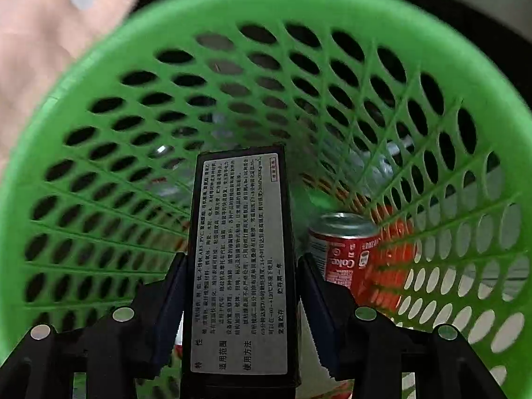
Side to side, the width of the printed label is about 34 mm.
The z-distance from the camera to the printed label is 104 mm.
